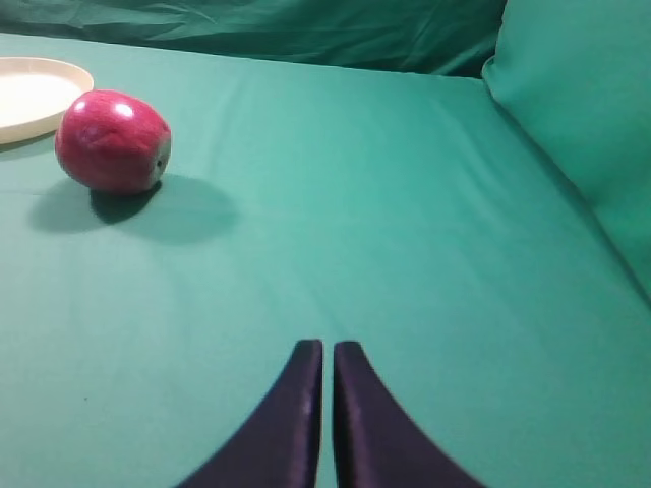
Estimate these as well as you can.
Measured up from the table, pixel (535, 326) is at 0.0 in.
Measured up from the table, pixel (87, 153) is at 2.0 in.
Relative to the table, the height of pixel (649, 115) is 4.0 in.
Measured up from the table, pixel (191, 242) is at 0.0 in.
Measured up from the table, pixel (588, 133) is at 2.3 in.
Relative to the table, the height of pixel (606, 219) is 0.6 in.
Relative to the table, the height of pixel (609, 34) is 5.2 in.
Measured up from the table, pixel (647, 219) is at 1.8 in.
